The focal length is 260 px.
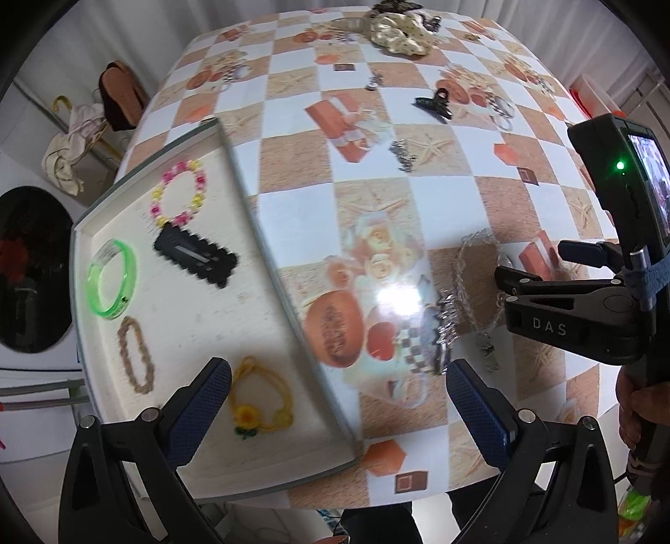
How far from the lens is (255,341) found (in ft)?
0.565

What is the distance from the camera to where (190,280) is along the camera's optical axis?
18.1 cm

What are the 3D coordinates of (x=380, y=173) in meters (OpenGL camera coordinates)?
(0.035, 0.093, -0.199)

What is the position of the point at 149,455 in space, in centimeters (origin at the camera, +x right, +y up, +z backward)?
(-5.1, -4.6, -4.5)

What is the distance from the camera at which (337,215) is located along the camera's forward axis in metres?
0.193

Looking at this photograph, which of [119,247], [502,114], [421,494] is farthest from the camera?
[502,114]

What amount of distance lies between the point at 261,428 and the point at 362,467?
79mm

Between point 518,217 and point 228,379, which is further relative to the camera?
point 518,217

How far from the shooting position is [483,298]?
0.576ft

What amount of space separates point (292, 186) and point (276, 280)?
0.085 meters

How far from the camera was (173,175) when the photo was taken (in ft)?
0.654

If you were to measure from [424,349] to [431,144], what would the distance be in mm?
180

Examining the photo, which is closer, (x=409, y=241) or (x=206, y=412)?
(x=206, y=412)

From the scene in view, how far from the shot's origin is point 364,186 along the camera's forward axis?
197 millimetres

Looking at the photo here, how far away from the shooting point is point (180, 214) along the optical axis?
0.186 meters

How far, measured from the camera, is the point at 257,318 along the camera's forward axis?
0.575 ft

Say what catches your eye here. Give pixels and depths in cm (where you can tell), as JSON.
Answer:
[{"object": "washing machine", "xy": [30, 268]}, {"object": "green bangle", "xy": [111, 278]}, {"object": "black hair clip", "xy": [195, 255], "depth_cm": 17.9}, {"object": "yellow cord bracelet", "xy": [259, 401]}, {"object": "brown braided bracelet", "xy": [134, 355]}, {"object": "pink-yellow bead bracelet", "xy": [178, 198]}]

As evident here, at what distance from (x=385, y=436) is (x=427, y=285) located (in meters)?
0.113
